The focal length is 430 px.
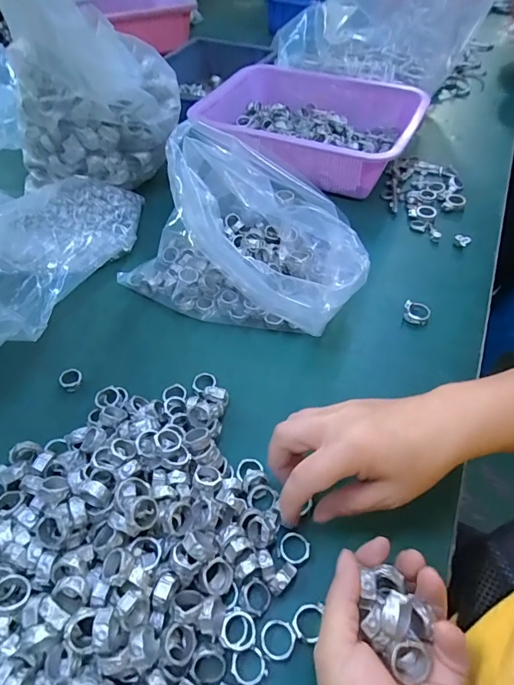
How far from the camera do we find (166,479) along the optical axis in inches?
12.39

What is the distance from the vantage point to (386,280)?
1.578ft

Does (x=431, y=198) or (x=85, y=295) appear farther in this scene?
(x=431, y=198)

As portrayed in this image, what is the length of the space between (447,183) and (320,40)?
36.4 centimetres

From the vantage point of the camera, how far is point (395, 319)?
0.457 m

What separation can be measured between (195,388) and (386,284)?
0.242 meters

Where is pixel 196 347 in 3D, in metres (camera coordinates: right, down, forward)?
(-0.062, 0.005, 0.436)

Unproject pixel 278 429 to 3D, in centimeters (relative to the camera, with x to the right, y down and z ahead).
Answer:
(1.5, 6.0, 29.5)

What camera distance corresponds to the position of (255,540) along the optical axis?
0.308 metres

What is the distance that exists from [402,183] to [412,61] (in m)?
0.273

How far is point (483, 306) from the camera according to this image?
45.7cm

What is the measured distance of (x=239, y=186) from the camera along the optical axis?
18.87 inches

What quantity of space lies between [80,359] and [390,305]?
13.07 inches

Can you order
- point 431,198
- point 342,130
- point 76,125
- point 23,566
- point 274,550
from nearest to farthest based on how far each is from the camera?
point 23,566
point 274,550
point 76,125
point 431,198
point 342,130

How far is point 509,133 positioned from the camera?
0.666m

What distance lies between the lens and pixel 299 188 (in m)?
0.467

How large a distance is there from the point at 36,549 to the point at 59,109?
462mm

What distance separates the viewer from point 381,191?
0.597 metres

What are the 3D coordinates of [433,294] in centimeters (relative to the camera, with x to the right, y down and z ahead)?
(19.5, -5.3, 47.2)

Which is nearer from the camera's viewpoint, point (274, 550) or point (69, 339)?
point (274, 550)

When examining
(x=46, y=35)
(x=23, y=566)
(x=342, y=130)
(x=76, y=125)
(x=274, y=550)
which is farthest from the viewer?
(x=342, y=130)

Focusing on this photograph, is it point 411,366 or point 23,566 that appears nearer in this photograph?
point 23,566

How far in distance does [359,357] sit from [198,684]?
0.955 ft
